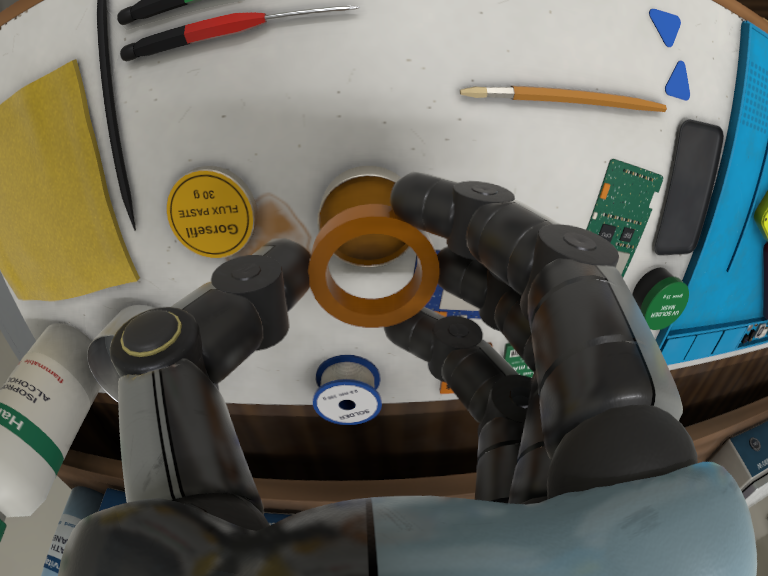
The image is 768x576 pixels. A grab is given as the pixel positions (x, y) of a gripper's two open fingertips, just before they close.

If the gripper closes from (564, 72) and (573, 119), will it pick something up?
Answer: Yes

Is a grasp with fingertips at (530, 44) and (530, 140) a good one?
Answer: Yes

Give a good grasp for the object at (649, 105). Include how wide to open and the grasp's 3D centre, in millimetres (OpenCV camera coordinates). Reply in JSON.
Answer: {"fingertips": [[572, 122], [575, 69]], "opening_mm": 30, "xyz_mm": [101, -102, 168]}

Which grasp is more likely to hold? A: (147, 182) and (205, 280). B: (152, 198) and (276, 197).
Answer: B

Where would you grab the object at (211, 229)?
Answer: [[165, 166], [260, 255]]

